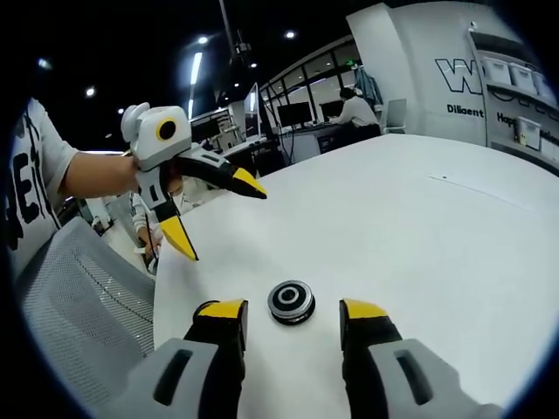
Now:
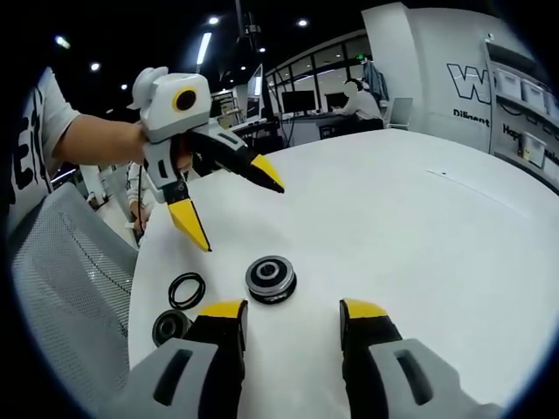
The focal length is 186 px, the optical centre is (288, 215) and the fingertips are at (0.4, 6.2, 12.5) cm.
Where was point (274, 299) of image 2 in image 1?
[296, 321]
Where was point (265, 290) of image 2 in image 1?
[288, 313]
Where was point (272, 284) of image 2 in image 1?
[294, 307]
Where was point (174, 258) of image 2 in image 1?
[189, 282]
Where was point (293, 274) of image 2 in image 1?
[311, 296]
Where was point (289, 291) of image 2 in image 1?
[309, 312]
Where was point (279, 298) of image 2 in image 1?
[301, 319]
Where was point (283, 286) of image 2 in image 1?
[303, 309]
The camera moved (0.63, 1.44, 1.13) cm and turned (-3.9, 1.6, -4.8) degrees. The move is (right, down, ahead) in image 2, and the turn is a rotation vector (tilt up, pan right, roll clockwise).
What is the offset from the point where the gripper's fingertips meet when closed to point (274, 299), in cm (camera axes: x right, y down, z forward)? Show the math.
Match in image 1: (296, 321)
Lens distortion: too large to triangulate
Depth ≈ 13.7 cm
Right of the camera ≈ -1.1 cm
Down from the camera ≈ 6.8 cm
From the fingertips = (right, down, depth) − fingertips = (-1.1, 6.8, 13.7) − (0.4, 6.2, 12.5) = (-1.5, 0.6, 1.2) cm
Between the fingers? maybe
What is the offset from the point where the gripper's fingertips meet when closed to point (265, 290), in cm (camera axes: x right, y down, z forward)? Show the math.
Match in image 1: (288, 313)
Lens distortion: small
With the camera's turn undone = (288, 313) rotated by (3.9, -1.6, 4.8) degrees = (275, 297)
Shift in x = 275 − 265 = 10 px
Pixels from centre = 275 − 288 = -13 px
Depth = (focal length × move right − pixels from centre × move ahead) / shift = (186 × 0.63 − (-13) × 1.13) / 10 = (117.18 − (-14.69)) / 10 = 131.87 / 10 = 13.2 cm
Right of the camera ≈ -1.7 cm
Down from the camera ≈ 5.7 cm
From the fingertips = (right, down, depth) − fingertips = (-1.7, 5.7, 13.2) − (0.4, 6.2, 12.5) = (-2.1, -0.5, 0.7) cm
Between the fingers? maybe
